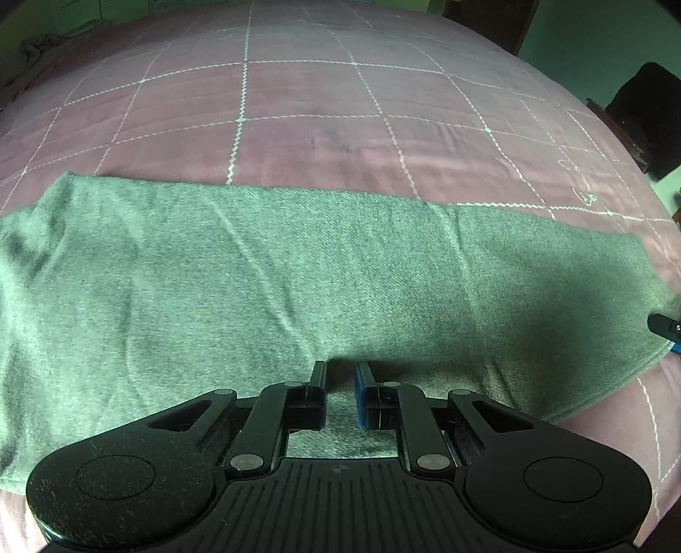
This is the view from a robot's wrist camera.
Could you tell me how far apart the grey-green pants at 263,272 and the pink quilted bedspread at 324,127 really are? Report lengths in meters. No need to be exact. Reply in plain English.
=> Taking depth into account, the grey-green pants at 263,272 and the pink quilted bedspread at 324,127 are 0.19 meters apart.
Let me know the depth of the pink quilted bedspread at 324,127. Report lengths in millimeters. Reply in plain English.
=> The pink quilted bedspread at 324,127 lies at roughly 285 millimeters from the camera.
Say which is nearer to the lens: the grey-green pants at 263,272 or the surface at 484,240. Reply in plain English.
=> Depth-wise, of the grey-green pants at 263,272 and the surface at 484,240, the nearer is the grey-green pants at 263,272.
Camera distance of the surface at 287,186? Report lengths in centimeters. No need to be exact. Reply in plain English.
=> The distance between the lens and the surface at 287,186 is 23 centimeters.
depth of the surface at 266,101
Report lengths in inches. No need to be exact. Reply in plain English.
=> The surface at 266,101 is at a depth of 12 inches.
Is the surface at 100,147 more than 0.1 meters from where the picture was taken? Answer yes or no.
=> Yes.
